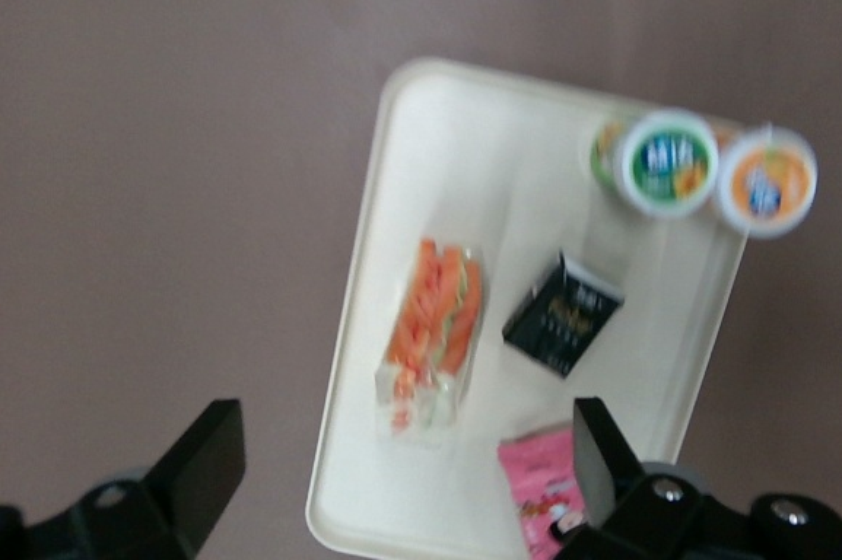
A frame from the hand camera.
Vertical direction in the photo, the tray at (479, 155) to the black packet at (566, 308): down.
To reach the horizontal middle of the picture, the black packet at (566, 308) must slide left.
